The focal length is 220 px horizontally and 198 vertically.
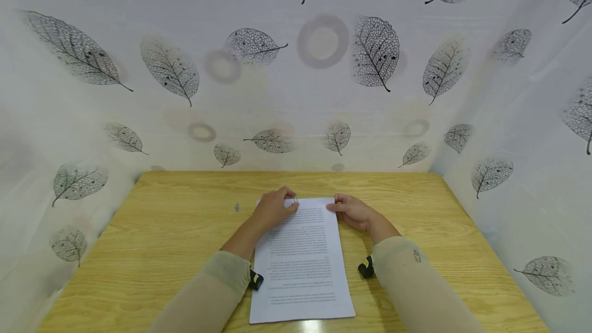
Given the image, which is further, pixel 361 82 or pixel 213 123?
pixel 213 123

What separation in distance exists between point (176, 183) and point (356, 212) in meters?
0.544

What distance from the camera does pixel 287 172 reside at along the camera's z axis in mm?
727

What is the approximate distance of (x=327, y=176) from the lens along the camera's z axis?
28.38 inches

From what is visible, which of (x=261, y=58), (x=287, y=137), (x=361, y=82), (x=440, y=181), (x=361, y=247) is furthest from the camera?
(x=440, y=181)

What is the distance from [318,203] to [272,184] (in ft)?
0.549

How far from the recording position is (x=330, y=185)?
0.688 m

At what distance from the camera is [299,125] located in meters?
0.578

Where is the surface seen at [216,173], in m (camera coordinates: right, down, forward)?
(-0.261, 0.026, 0.716)

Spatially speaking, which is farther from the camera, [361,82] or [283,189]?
[283,189]

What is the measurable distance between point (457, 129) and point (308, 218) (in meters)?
0.533

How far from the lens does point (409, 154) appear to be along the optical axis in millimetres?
684

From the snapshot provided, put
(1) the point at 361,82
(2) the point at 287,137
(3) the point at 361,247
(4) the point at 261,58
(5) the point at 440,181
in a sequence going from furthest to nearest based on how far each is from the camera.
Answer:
(5) the point at 440,181 → (2) the point at 287,137 → (3) the point at 361,247 → (1) the point at 361,82 → (4) the point at 261,58

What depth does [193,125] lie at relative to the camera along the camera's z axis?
56.4 cm

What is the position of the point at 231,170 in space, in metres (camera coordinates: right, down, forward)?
(-0.217, 0.014, 0.727)

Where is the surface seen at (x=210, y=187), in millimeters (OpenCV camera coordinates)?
(-264, 70, 672)

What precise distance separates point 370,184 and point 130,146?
2.356 feet

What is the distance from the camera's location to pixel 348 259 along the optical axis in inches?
20.54

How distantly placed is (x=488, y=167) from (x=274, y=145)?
554mm

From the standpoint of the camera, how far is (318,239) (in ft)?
1.802

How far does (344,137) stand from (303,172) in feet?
0.633

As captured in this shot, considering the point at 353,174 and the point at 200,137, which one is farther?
the point at 353,174

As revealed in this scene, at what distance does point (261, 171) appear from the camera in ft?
2.372
